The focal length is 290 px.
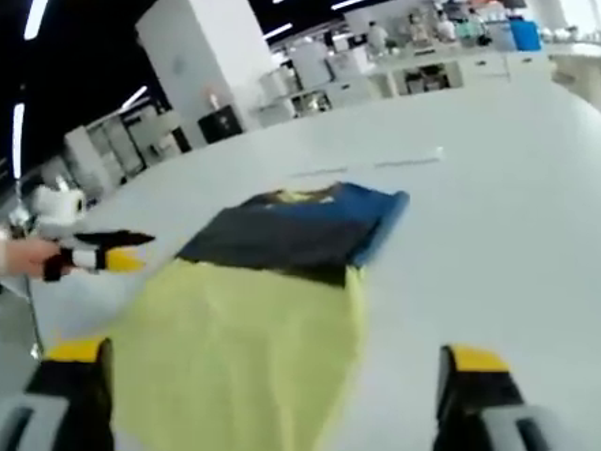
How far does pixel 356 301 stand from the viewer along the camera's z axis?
0.245m

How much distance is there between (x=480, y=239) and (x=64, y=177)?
21.875 feet

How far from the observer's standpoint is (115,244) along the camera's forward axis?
377 mm

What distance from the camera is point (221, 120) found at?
266.4 cm

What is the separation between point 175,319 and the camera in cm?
31.1

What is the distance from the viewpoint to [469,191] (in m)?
0.331

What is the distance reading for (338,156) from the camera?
60.7cm

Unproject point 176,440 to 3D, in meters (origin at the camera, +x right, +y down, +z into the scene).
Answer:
(-0.095, 0.180, 0.170)

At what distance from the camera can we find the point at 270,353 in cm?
23.2

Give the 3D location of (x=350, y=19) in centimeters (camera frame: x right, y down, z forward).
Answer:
(139.7, -506.5, 572.5)

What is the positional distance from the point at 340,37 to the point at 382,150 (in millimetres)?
6868

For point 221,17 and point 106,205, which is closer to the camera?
point 106,205

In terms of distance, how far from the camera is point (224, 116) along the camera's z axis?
2675mm

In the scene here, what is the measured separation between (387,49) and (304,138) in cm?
490.7

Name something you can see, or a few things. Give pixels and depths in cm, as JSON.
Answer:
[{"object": "white pillar", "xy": [203, 52], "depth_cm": 247.3}]

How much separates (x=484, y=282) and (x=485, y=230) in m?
0.075

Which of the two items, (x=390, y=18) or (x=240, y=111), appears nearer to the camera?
(x=240, y=111)

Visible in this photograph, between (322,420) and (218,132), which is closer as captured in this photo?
(322,420)
